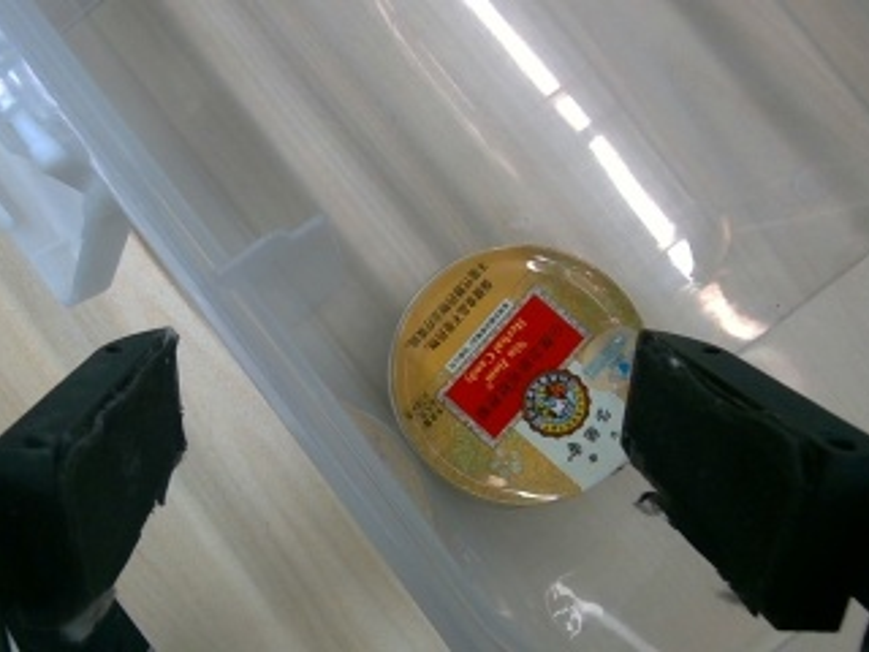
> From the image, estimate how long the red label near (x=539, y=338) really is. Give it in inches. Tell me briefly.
It's 1.4 inches long.
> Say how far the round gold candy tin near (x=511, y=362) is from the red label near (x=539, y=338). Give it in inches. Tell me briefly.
~0.4 inches
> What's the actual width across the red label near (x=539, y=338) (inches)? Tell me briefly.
0.6 inches, roughly.
